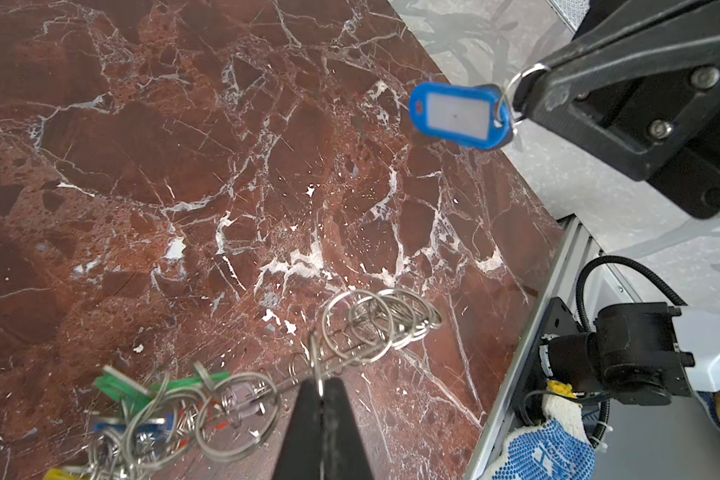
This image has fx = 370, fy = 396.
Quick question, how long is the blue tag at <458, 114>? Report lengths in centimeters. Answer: 4.0 cm
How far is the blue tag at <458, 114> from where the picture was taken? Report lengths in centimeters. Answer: 14.5 cm
